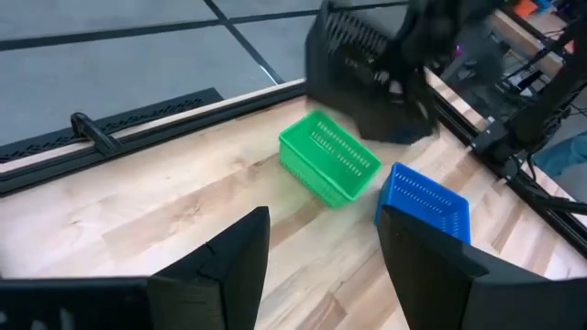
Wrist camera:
### need to line the fingers up with the green basket at pixel (326, 159), which way, left or right?
[A] left
[B] right
[B]

### need to line the fingers up with the black basket at pixel (349, 44), which way, left or right?
[A] right
[B] left
[A]

### Looking at this wrist-camera photo, should the end effector go up or down to be pointed right at the black basket at pixel (349, 44)?
[A] up
[B] down
[A]

### How far does the arm still need to advance before the fingertips are even with the green basket at pixel (326, 159)?
[A] 425 millimetres
[B] 750 millimetres
[A]

### Estimate how much forward motion is left before the fingertips draw level with the black basket at pixel (349, 44).
[A] 143 millimetres
[B] 254 millimetres
[B]

